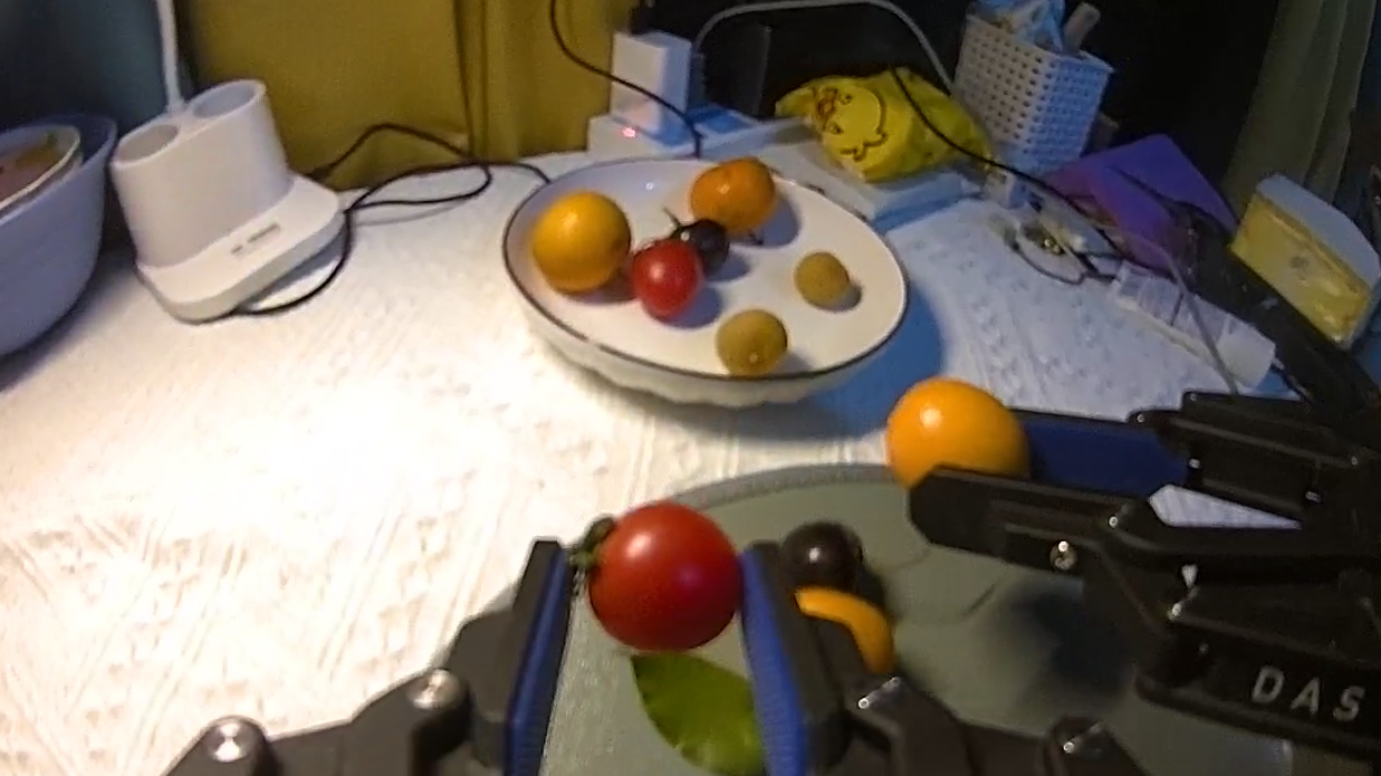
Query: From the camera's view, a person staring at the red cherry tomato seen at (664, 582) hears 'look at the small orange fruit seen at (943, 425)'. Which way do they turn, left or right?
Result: right
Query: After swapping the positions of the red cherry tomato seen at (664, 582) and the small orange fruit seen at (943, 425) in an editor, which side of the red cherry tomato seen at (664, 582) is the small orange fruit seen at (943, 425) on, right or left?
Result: left
